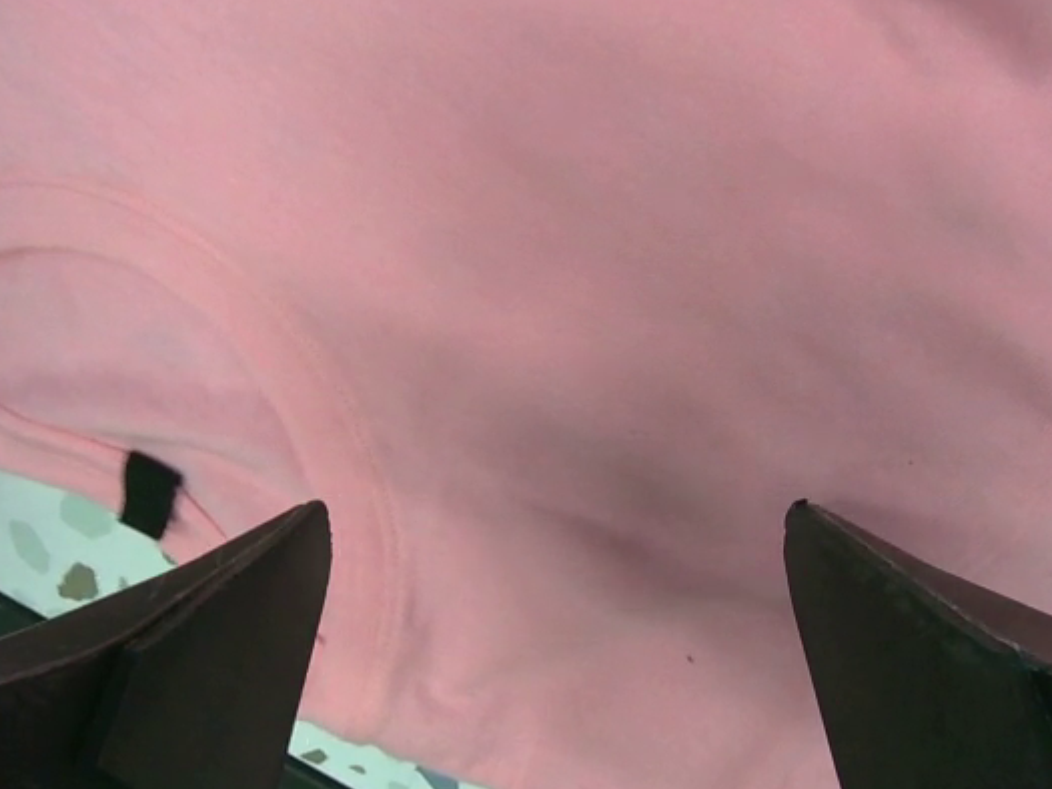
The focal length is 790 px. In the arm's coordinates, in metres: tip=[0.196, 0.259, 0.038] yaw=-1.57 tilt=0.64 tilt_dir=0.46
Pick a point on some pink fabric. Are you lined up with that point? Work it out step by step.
Pink fabric: pixel (562, 255)
Spot straight below the gripper: (598, 470)
Offset right in the picture ≈ -0.007 m
Offset up in the picture ≈ 0.047 m
Picture right, in the arm's axes = (cos(yaw), sin(yaw)) = (cos(-1.57), sin(-1.57)) = (0.001, -1.000)
Picture up, in the arm's axes = (-sin(yaw), cos(yaw)) = (1.000, 0.001)
Move = offset right · picture right + offset up · picture up = -0.007 · (0.001, -1.000) + 0.047 · (1.000, 0.001) = (0.047, 0.007) m
New position = tip + move = (0.196, 0.259) + (0.047, 0.007) = (0.243, 0.266) m
Length of the move = √(0.047² + 0.007²) = 0.048 m
Lined up (within 0.02 m)? 0.048 ≥ 0.02, so no
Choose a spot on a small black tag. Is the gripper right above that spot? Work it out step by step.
Small black tag: pixel (153, 485)
Spot straight below the gripper: (598, 470)
Offset right in the picture ≈ -0.128 m
Offset up in the picture ≈ -0.019 m
Picture right, in the arm's axes = (cos(yaw), sin(yaw)) = (cos(-1.57), sin(-1.57)) = (0.001, -1.000)
Picture up, in the arm's axes = (-sin(yaw), cos(yaw)) = (1.000, 0.001)
Move = offset right · picture right + offset up · picture up = -0.128 · (0.001, -1.000) + (-0.019) · (1.000, 0.001) = (-0.019, 0.128) m
New position = tip + move = (0.196, 0.259) + (-0.019, 0.128) = (0.177, 0.387) m
Length of the move = √((-0.019)² + 0.128²) = 0.129 m
Lined up (within 0.02 m)? 0.129 ≥ 0.02, so no
